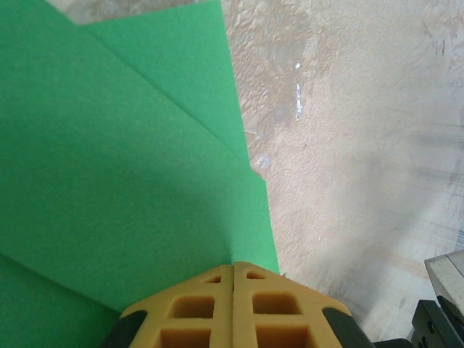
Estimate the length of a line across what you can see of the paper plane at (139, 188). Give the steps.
Actual size ≈ 6.5 cm
Endpoints: (139, 16), (139, 299)
Size in the image = 299 − 16 = 283 px
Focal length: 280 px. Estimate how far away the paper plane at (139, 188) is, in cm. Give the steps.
Distance from the camera = focal length × actual size / size in the image = 280 × 6.5 / 283 = 6.4 cm
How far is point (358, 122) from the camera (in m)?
0.137
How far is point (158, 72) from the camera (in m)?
0.062
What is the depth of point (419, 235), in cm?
28.9
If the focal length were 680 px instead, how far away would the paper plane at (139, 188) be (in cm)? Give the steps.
Distance from the camera = focal length × actual size / size in the image = 680 × 6.5 / 283 = 15.6 cm
